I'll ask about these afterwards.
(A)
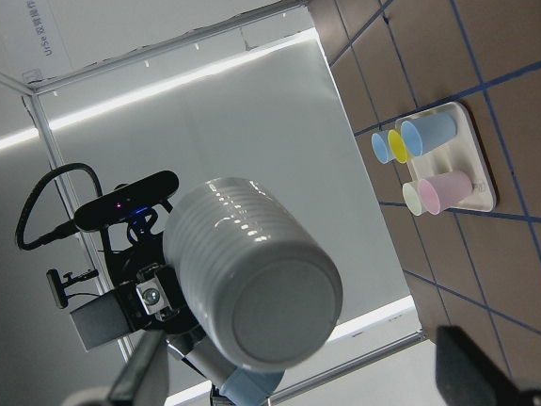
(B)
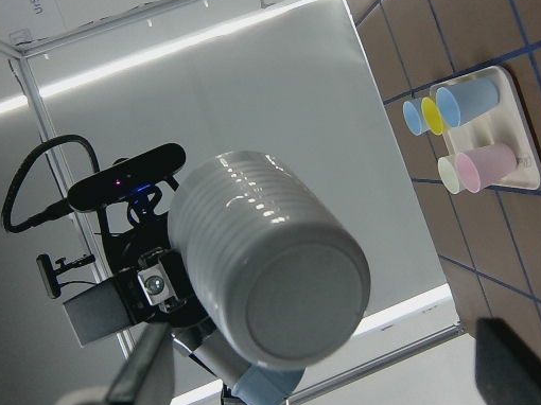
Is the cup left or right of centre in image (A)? Right
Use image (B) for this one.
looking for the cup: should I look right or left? Right
